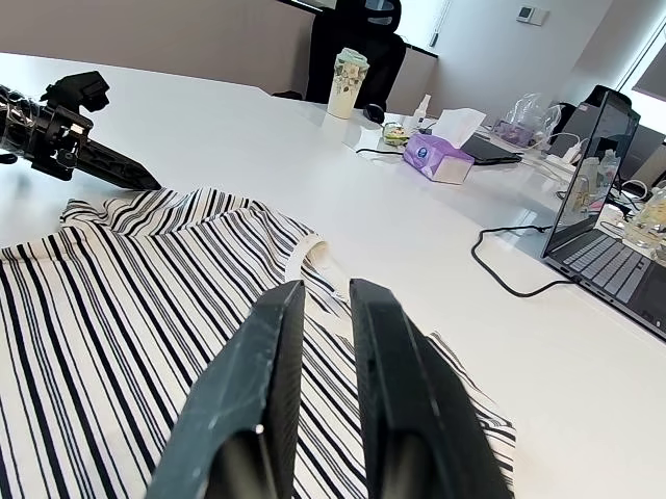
Measured in 3D, the distance from the spot at pixel 375,219 to the spot at pixel 572,384 is 11.9 inches.
Measured from the camera, the farther of the spot at pixel 176,289 and the spot at pixel 375,219 is the spot at pixel 375,219.
The spot at pixel 551,188 is at a depth of 35.8 inches.
The spot at pixel 572,384 is at a depth of 12.4 inches.
Checking the spot at pixel 603,265 against the spot at pixel 358,122, the farther from the camera turns out to be the spot at pixel 358,122.
The spot at pixel 617,142 lies at roughly 21.3 inches from the camera.
The distance separating the spot at pixel 617,142 and the spot at pixel 551,188 is roughly 15.5 inches.
The straight-line distance between the spot at pixel 358,122 and the spot at pixel 603,265 is 26.6 inches.
